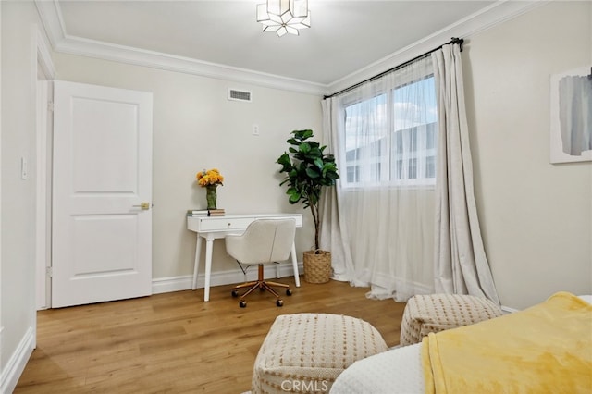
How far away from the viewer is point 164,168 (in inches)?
140

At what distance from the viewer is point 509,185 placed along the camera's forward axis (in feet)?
8.36

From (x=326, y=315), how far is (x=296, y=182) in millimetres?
2605

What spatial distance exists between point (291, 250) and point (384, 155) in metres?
1.44

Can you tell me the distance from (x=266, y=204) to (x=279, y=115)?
1166mm

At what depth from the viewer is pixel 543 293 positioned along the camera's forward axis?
236 centimetres

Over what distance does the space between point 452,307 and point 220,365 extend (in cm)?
134

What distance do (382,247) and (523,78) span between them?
1.94m

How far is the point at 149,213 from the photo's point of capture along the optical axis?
3334mm

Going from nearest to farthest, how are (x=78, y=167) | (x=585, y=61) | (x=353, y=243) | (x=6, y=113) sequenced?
(x=6, y=113) < (x=585, y=61) < (x=78, y=167) < (x=353, y=243)

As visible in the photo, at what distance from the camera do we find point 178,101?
3629 mm

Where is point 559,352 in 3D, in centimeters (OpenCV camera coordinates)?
(52, 31, 66)

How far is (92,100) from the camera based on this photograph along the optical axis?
3133mm

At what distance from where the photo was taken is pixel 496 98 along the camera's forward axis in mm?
2629

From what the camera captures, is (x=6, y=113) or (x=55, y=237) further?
(x=55, y=237)

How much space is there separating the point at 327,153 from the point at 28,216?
325cm

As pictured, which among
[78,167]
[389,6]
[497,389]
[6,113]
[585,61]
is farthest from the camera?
[78,167]

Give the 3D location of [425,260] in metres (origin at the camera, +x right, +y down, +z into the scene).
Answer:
(1.23, 0.60, 3.15)

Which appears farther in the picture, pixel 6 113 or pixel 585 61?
pixel 585 61

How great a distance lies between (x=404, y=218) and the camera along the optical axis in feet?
10.9

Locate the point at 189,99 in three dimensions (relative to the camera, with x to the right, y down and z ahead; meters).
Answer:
(-1.19, -1.09, 3.68)

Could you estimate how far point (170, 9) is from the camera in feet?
8.65

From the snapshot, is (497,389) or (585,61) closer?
(497,389)
